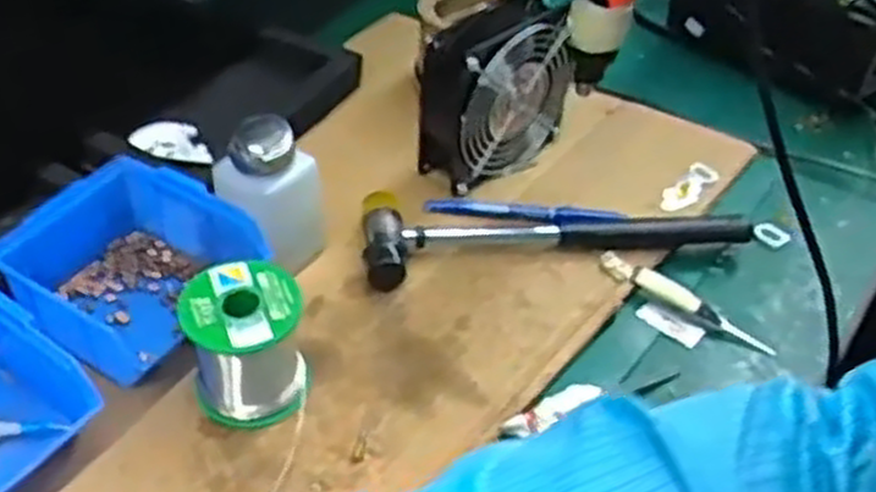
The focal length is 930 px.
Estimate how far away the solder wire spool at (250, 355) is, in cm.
54.1
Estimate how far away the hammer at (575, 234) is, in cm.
64.0
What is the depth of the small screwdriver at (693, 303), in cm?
59.8
